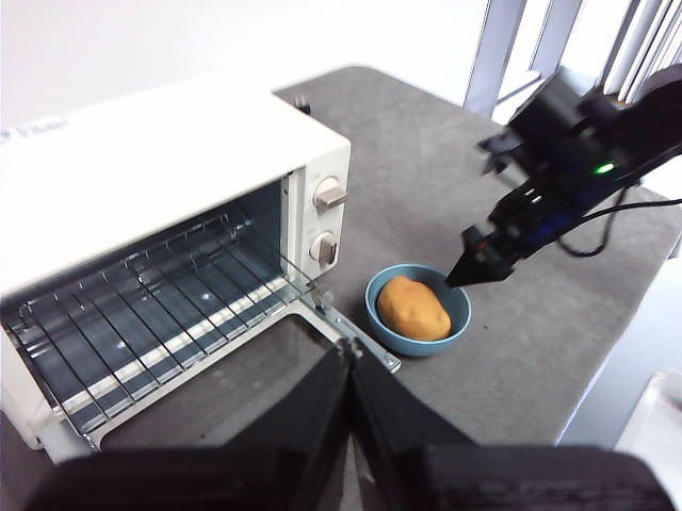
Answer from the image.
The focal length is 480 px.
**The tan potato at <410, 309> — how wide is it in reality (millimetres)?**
Approximately 85mm

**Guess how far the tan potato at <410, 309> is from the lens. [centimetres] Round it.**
Approximately 54cm

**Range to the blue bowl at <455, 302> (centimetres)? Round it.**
Approximately 57cm

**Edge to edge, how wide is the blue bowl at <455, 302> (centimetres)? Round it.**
Approximately 12cm

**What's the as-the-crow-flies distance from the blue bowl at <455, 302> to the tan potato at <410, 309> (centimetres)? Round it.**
Approximately 6cm

